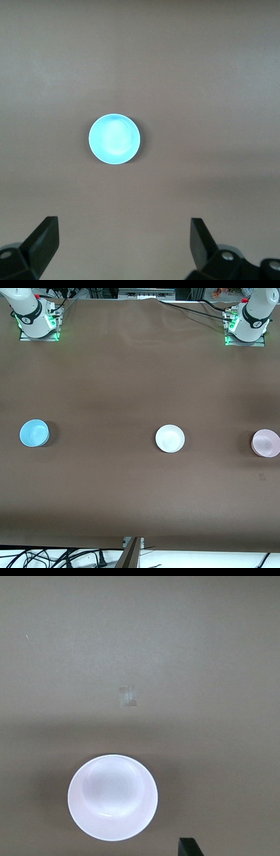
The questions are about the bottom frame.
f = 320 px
### Grasp planning: width of the pink bowl at pixel (112, 797)? Answer in metres. Tell me briefly.
Maybe 0.123 m.

